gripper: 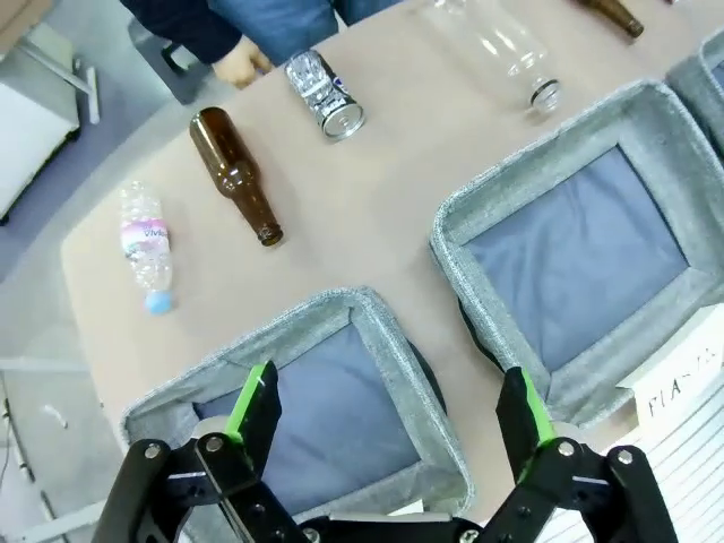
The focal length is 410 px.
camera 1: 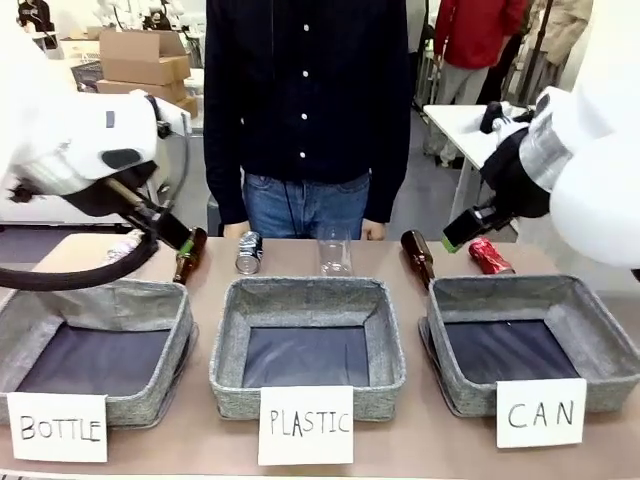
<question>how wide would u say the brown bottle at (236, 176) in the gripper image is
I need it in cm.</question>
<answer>around 5.1 cm</answer>
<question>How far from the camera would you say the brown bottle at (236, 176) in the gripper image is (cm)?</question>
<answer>around 42.6 cm</answer>
